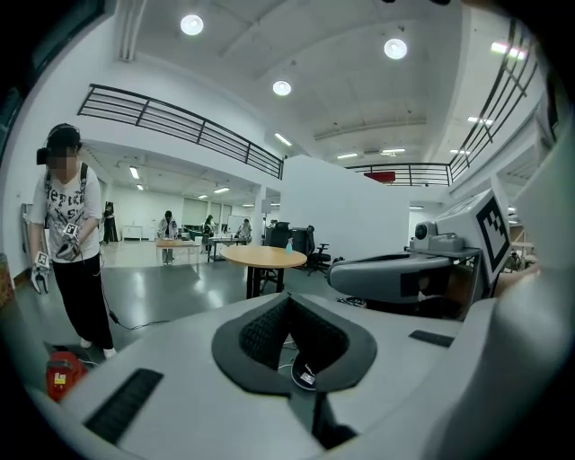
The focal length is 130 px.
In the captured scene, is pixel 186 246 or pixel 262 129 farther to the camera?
pixel 262 129

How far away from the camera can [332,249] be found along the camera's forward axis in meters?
3.577

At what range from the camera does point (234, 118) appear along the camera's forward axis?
133.94 inches

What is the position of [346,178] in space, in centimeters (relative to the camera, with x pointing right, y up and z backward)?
(164.0, 136.7, -349.1)

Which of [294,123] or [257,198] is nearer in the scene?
[257,198]

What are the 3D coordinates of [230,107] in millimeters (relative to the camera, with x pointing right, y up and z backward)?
(-1750, 3707, -3198)

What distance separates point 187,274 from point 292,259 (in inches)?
87.67

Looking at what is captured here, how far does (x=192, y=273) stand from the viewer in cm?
230.5

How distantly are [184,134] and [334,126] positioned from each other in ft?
19.514

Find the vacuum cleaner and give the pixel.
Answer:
(62,372)

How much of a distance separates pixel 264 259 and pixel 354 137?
7.418 metres

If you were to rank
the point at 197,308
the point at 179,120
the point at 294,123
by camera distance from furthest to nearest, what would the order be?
1. the point at 294,123
2. the point at 179,120
3. the point at 197,308

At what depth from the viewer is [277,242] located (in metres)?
2.552

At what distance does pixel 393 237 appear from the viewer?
285.1 cm

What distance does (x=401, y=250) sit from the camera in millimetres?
2743

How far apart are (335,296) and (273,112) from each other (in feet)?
21.027

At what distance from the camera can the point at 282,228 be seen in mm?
2539

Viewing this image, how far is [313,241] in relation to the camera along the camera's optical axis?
3.355 meters
